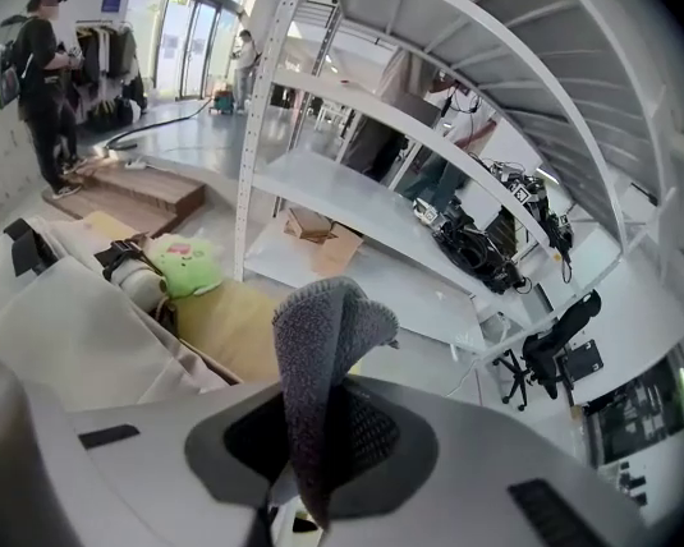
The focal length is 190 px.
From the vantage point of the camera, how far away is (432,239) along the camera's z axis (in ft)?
3.10

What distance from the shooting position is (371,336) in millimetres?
87

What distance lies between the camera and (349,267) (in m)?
1.26

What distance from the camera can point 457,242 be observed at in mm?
945

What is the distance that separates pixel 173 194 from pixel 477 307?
2.71 m

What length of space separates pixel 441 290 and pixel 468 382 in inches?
31.16

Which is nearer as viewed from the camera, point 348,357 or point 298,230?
point 348,357

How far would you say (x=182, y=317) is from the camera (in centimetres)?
18.3

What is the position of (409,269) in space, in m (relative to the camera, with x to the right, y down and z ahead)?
(0.558, -0.037, 1.571)

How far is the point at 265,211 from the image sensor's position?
4.532 feet

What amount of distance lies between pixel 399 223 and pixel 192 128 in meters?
2.67

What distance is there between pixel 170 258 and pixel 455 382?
1.74m

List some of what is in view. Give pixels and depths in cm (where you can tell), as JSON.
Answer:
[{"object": "backpack", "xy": [50, 330]}, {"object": "plush toy", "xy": [184, 265], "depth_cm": 19.8}]

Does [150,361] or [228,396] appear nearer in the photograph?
[228,396]

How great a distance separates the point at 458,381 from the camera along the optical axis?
127.8 centimetres

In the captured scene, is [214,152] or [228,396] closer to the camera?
[228,396]

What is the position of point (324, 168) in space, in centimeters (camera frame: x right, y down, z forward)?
(-8.3, -54.7, 92.9)

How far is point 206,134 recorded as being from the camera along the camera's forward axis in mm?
1609
